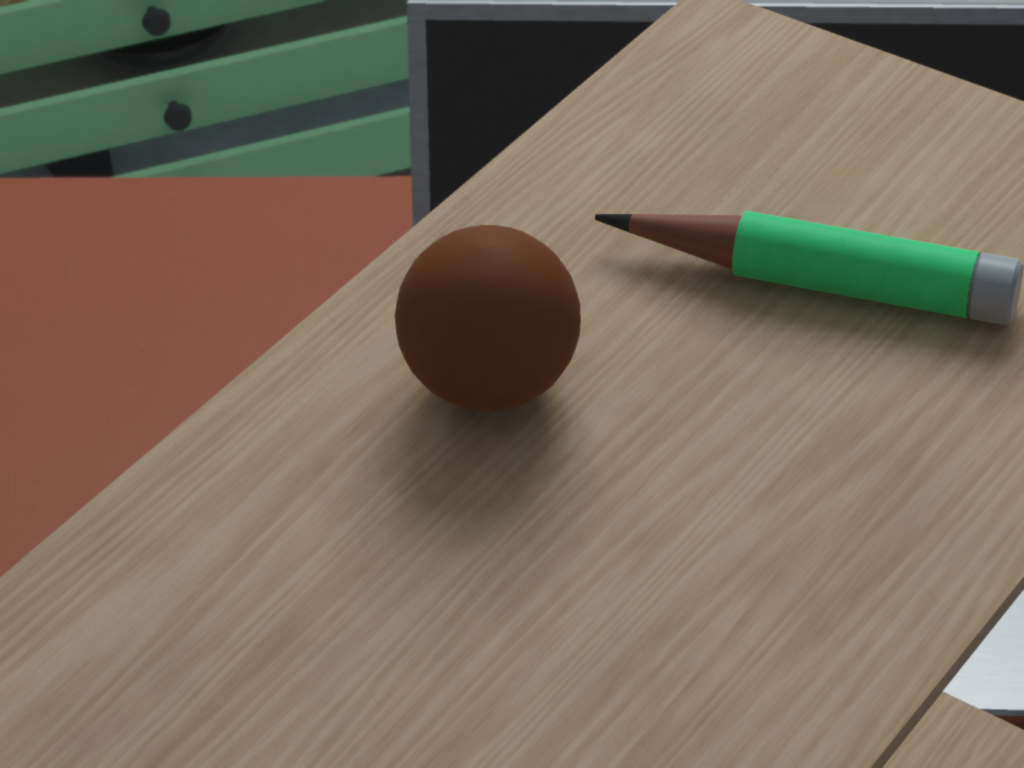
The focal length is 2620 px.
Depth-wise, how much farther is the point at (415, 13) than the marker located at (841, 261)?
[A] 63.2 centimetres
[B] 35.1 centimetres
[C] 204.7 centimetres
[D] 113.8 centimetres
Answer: A
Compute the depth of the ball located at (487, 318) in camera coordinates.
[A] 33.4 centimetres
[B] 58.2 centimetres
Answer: B
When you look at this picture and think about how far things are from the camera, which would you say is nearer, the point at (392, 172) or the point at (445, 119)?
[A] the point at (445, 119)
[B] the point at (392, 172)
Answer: A
